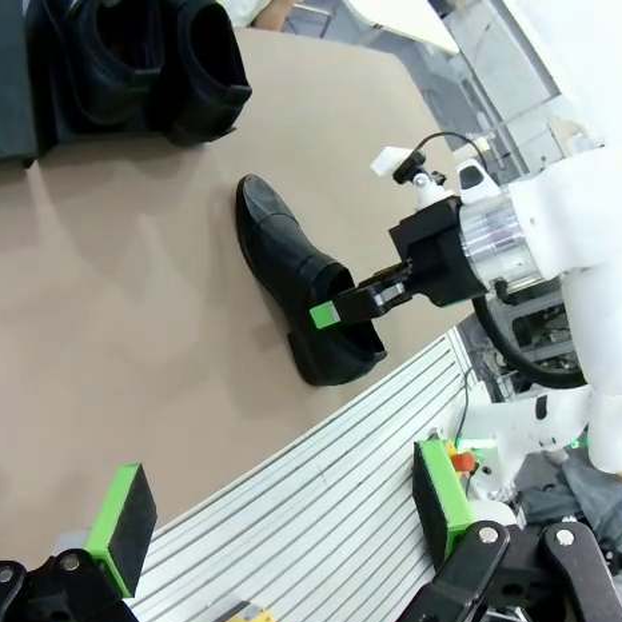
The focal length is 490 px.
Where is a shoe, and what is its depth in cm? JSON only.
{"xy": [302, 276], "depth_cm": 52.1}
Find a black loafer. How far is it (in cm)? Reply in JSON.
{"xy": [200, 92], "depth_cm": 39.6}
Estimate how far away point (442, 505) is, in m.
0.107
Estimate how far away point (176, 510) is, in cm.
44.1
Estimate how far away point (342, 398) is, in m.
0.609
